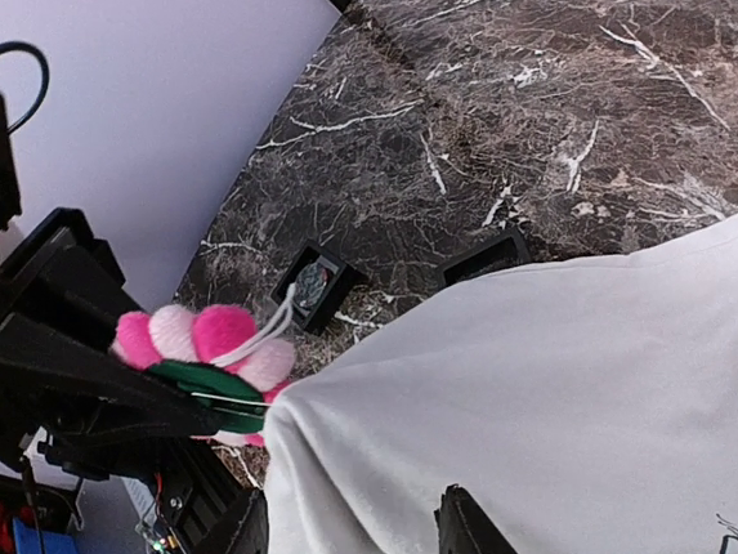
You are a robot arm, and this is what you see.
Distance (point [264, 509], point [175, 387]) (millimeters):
54
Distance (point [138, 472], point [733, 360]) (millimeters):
535
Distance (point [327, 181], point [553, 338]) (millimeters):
316
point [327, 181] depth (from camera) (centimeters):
47.8
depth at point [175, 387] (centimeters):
12.4
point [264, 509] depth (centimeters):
8.9
